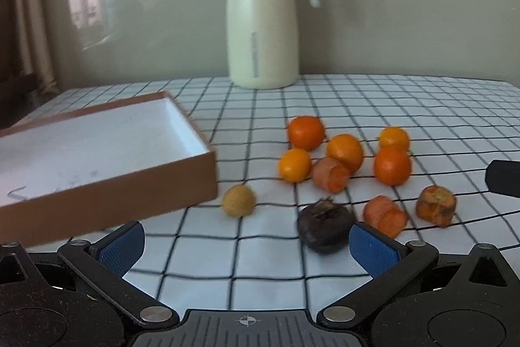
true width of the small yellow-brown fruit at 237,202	27mm
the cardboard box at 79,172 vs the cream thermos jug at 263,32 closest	the cardboard box
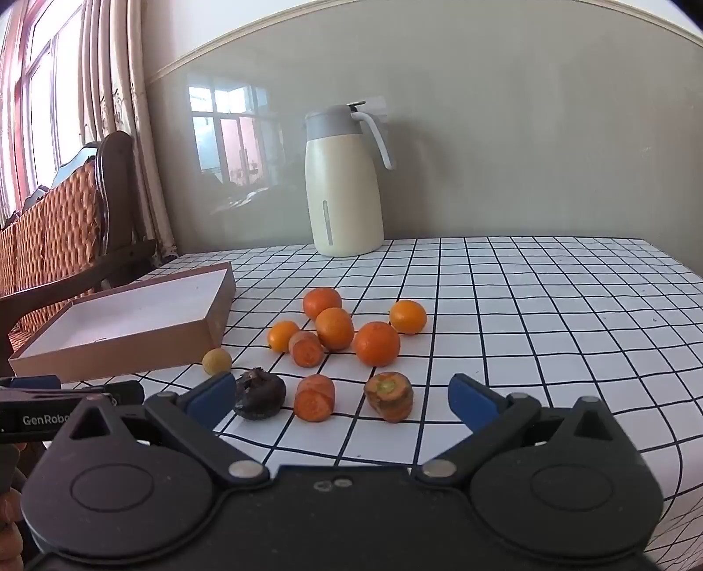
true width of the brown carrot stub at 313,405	27mm
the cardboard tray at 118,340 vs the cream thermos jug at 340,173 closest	the cardboard tray
